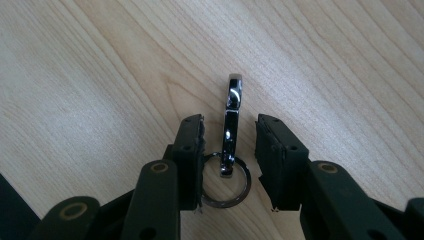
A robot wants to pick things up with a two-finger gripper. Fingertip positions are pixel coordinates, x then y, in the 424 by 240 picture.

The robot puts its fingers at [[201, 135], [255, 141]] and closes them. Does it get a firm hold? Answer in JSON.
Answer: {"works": true}

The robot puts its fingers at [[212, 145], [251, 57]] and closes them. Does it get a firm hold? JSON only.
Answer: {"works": false, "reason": "slips"}

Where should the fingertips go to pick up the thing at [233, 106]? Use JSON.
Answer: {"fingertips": [[201, 122], [257, 129]]}

